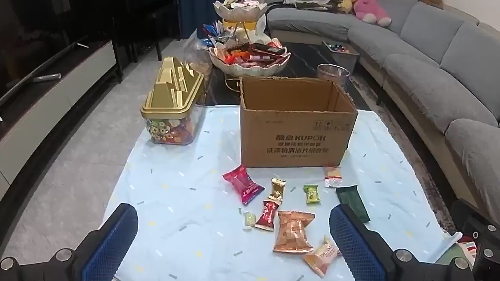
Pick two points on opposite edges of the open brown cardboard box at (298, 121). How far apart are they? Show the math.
Physical size ≈ 20.9 cm
Edge pixels: (298, 77), (299, 167)
Size in pixels = √((299 − 298)² + (167 − 77)²) = 90 px
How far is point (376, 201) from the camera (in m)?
0.427
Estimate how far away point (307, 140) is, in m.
0.464
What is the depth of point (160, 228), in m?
0.402
